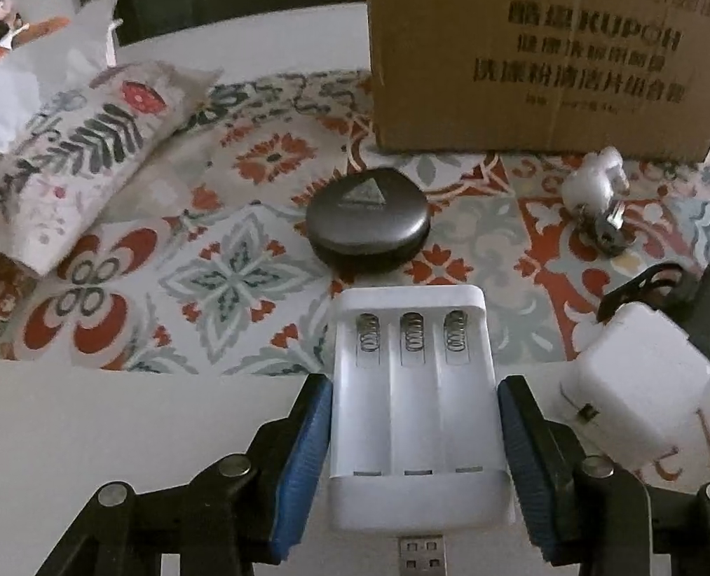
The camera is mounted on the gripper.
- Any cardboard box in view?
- yes
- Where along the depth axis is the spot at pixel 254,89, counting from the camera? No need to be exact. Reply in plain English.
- 338 millimetres or so.
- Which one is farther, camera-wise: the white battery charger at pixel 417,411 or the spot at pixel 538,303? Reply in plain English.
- That's the spot at pixel 538,303.
